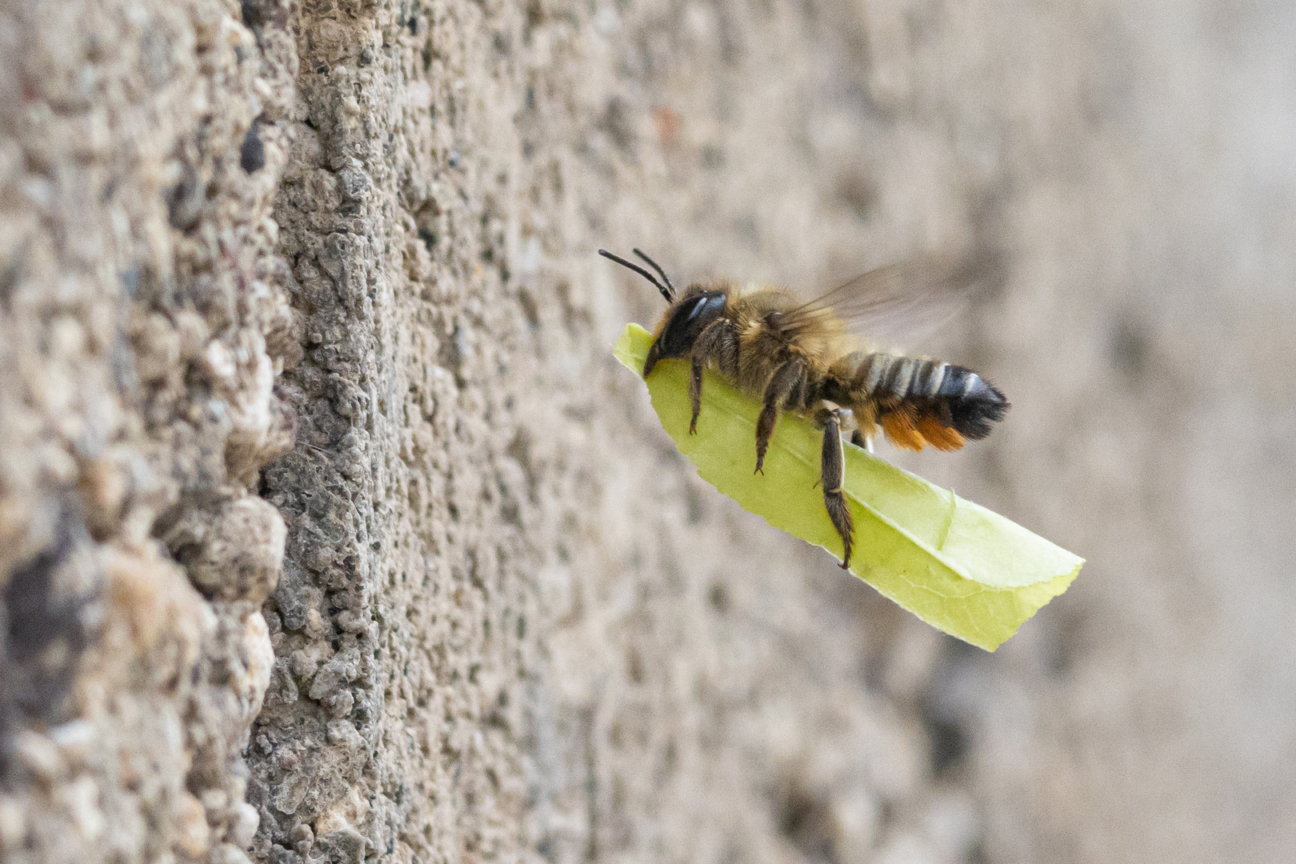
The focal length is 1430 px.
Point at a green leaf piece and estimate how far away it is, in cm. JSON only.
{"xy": [883, 503], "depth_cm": 4.5}
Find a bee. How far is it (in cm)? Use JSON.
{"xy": [828, 362], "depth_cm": 4.8}
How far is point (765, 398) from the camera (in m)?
0.046
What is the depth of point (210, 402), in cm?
3.4
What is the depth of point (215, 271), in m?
0.034
